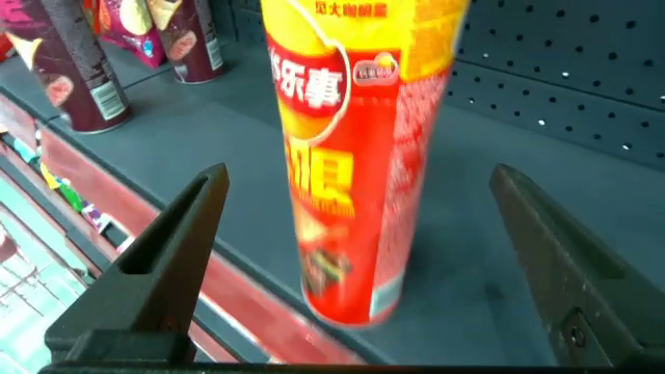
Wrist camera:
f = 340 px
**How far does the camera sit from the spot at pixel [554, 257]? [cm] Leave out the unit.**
8.7

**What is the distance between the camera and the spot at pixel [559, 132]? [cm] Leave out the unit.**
33.0

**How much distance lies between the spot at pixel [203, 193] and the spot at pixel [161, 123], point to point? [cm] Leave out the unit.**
29.8

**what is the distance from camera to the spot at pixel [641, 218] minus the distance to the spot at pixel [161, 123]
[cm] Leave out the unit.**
-9.2

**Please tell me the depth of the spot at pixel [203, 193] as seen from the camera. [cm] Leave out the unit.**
10.2

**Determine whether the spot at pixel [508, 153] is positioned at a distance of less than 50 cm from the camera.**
Yes

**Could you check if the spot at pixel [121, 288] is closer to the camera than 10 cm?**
Yes

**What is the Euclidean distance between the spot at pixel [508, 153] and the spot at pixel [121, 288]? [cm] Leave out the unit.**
32.8

